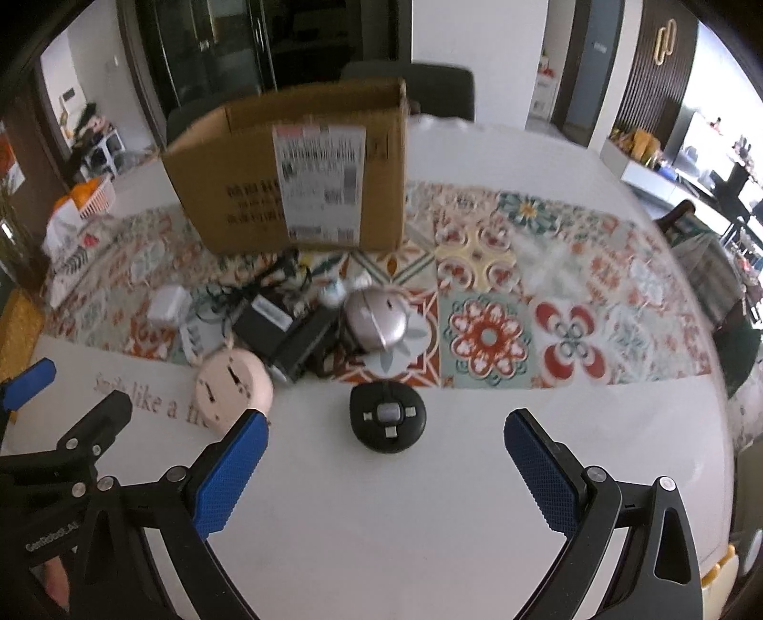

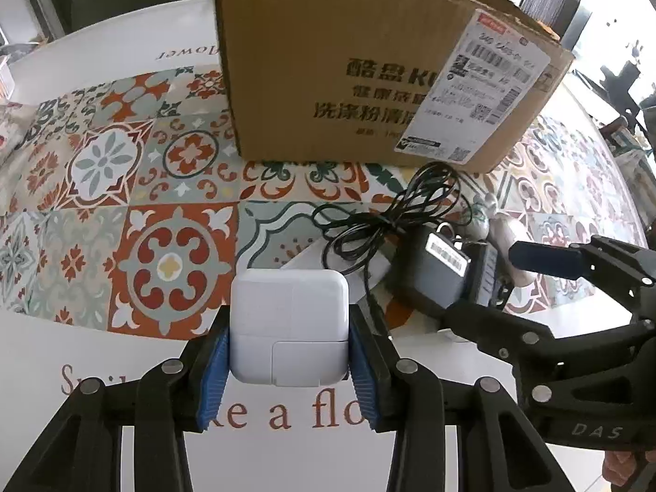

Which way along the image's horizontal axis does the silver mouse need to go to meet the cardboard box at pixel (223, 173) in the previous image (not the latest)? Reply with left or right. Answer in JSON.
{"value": "left"}
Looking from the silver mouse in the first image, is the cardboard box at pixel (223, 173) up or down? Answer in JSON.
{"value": "up"}
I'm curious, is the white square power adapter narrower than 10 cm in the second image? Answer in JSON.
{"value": true}
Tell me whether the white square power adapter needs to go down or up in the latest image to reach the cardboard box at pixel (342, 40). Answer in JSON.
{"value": "up"}
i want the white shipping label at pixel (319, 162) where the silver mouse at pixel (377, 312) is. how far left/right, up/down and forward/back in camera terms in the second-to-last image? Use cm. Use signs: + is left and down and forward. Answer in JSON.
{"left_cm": -5, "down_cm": 12, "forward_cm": 3}
